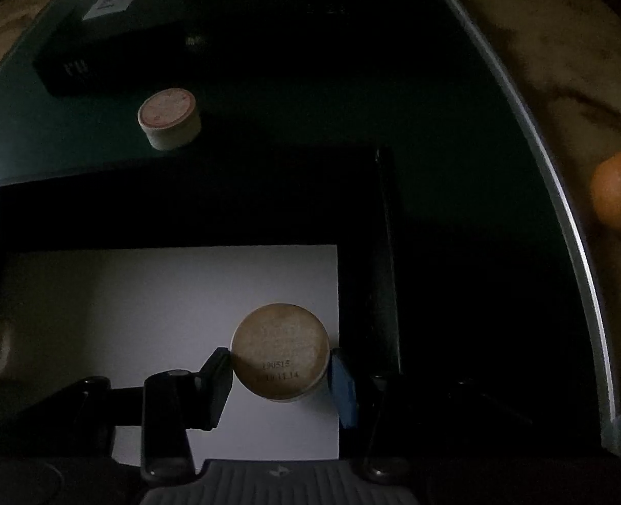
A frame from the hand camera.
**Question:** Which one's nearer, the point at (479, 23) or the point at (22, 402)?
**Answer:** the point at (22, 402)

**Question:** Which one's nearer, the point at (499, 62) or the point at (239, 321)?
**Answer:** the point at (239, 321)

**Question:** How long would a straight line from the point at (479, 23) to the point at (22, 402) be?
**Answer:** 53.5 cm

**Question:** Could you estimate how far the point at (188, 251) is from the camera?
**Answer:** 20.1 cm

